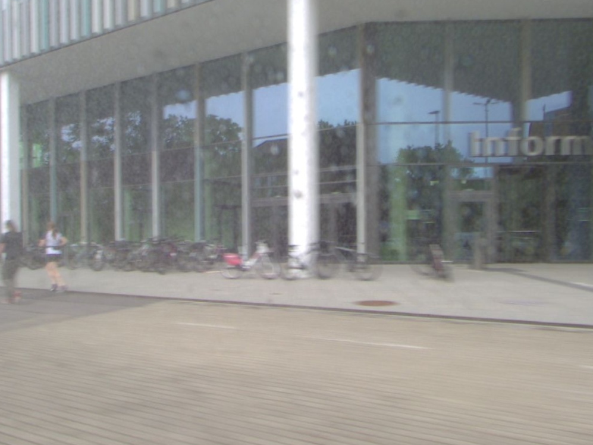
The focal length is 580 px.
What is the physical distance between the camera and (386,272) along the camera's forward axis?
56.0 feet

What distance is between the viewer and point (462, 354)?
6626 mm

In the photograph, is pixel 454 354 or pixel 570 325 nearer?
pixel 454 354

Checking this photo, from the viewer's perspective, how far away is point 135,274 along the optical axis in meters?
18.2

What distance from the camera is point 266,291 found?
43.1 feet

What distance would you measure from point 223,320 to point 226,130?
180 feet

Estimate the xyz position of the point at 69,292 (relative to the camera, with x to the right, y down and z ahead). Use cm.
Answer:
(-546, 162, 1359)

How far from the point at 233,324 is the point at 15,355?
3102 millimetres

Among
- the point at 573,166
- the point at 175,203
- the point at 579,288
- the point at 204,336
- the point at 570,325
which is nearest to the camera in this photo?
the point at 204,336

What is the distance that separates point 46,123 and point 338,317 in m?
31.4

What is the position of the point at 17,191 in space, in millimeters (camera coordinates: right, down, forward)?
(-11856, -1252, 23974)

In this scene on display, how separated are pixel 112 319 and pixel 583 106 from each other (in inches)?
722

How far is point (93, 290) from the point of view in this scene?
14.1 metres

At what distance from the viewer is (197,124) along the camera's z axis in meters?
23.6

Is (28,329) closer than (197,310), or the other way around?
(28,329)

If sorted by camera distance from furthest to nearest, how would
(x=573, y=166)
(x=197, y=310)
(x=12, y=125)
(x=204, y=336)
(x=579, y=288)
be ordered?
(x=12, y=125) → (x=573, y=166) → (x=579, y=288) → (x=197, y=310) → (x=204, y=336)

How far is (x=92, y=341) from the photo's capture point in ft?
25.4

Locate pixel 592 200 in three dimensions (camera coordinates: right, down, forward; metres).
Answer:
(10.31, -0.72, 21.43)

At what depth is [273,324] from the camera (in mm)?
8778

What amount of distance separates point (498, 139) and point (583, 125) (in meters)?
3.60

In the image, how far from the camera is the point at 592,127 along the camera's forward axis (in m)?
21.5

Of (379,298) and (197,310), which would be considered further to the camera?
(379,298)

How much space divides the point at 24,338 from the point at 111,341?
1.39 metres
